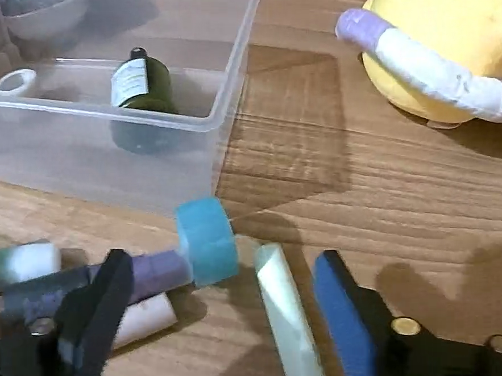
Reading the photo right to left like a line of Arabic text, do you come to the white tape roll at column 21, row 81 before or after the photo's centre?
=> after
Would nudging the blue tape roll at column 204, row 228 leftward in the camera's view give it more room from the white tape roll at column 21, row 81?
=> no
